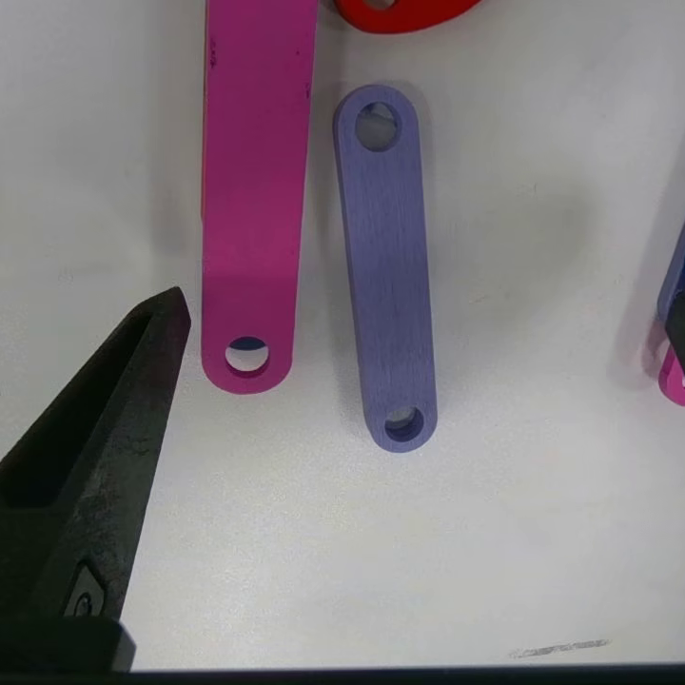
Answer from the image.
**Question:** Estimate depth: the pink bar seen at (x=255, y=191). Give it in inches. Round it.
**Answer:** Estimated at 5 in.

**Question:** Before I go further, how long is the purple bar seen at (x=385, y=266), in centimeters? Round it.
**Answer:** Roughly 9 cm.

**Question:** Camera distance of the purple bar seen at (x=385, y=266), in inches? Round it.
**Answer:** 6 in, roughly.

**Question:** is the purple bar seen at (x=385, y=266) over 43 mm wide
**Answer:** no

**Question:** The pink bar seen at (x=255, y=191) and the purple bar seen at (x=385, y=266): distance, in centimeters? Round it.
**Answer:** Close to 3 cm.

